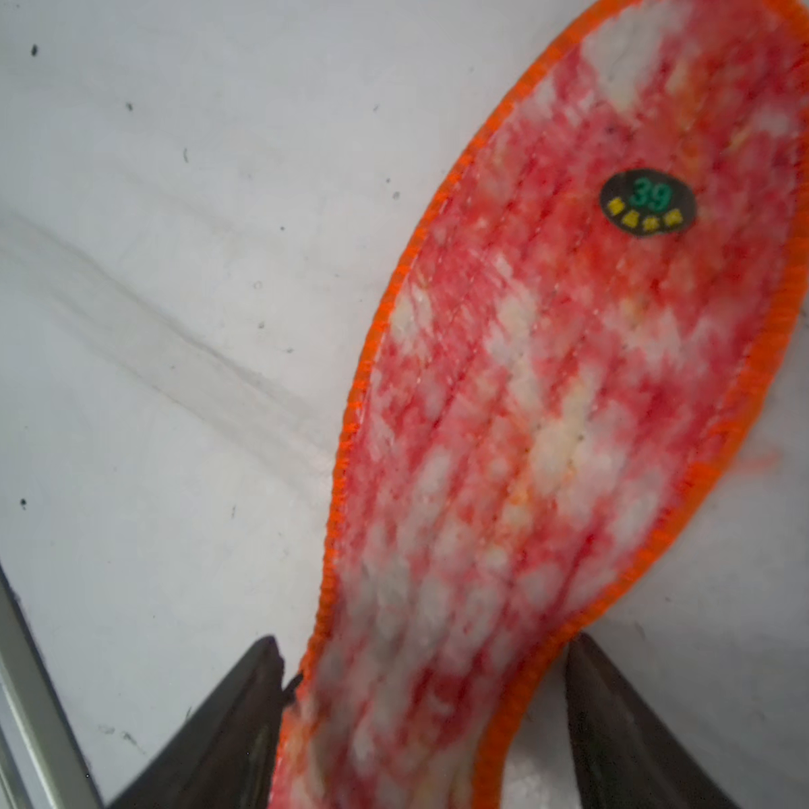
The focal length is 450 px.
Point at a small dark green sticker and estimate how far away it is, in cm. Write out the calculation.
Location: (648, 200)
Opposite edges: (602, 208), (693, 195)
Apparent span = sqrt((693 - 602)^2 + (208 - 195)^2) = 92 px
True span: about 1.6 cm
Depth = focal length * true span / apparent span = 450 * 1.6 / 92 = 7.8 cm
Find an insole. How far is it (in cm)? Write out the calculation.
Location: (580, 332)
Opposite edges: (368, 334), (715, 479)
Apparent span = sqrt((715 - 368)^2 + (479 - 334)^2) = 376 px
True span: about 7.6 cm
Depth = focal length * true span / apparent span = 450 * 7.6 / 376 = 9.1 cm
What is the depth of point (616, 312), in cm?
8.6
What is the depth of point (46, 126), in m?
0.149
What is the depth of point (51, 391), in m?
0.142
